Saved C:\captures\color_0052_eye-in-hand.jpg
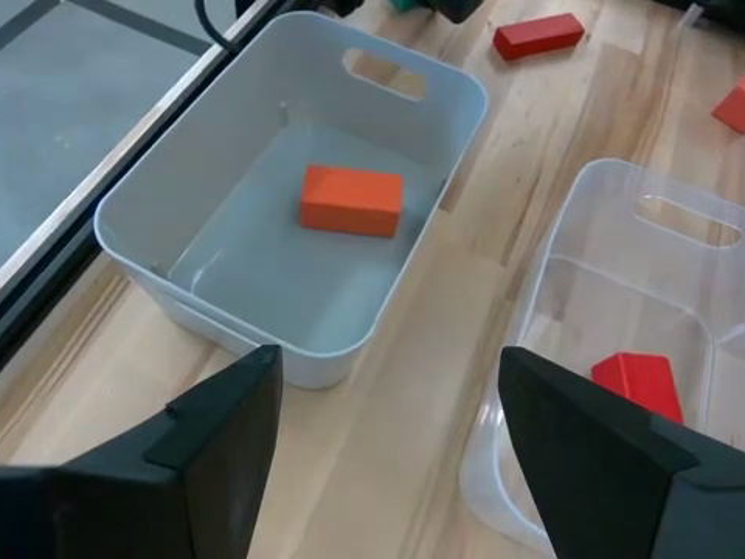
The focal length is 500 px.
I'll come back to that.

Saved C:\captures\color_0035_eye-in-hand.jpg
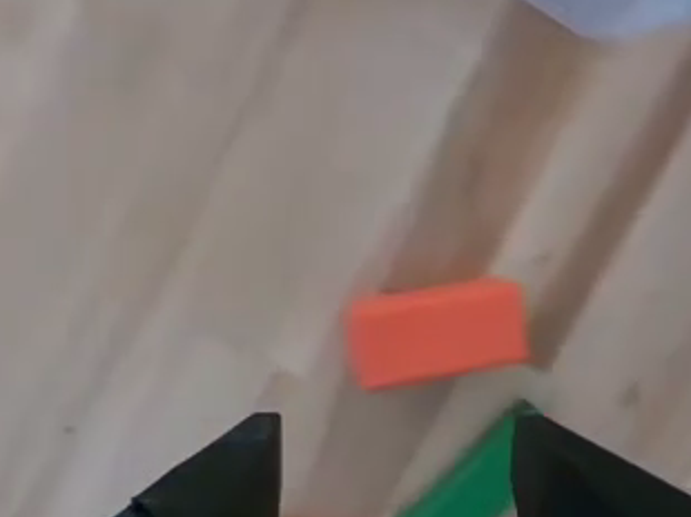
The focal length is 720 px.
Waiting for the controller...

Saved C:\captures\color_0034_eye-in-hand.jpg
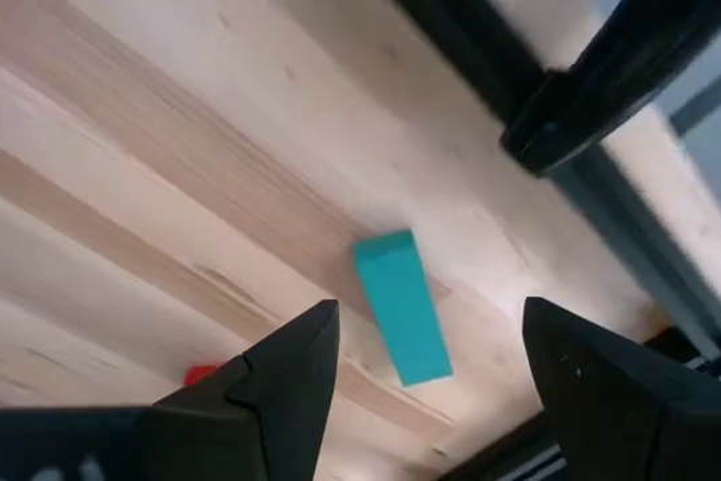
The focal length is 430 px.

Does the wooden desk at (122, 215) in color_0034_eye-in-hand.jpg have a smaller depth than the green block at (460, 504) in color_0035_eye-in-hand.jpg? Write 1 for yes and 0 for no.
1

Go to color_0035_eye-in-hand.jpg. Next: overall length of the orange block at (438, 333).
approximately 6.7 cm

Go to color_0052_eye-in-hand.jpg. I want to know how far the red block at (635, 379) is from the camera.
approximately 26.5 cm

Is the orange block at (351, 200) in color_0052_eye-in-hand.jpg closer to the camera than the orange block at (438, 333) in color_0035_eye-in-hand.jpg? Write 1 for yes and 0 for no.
0

